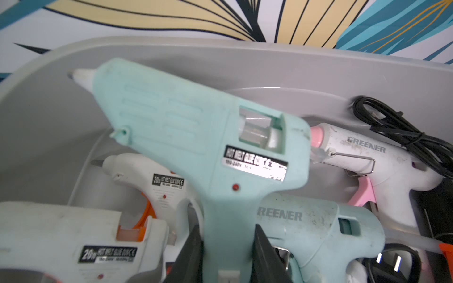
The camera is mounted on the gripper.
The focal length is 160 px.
Measured from the fingertips, the mint-green hot melt glue gun at (178, 120) is 69 millimetres away.
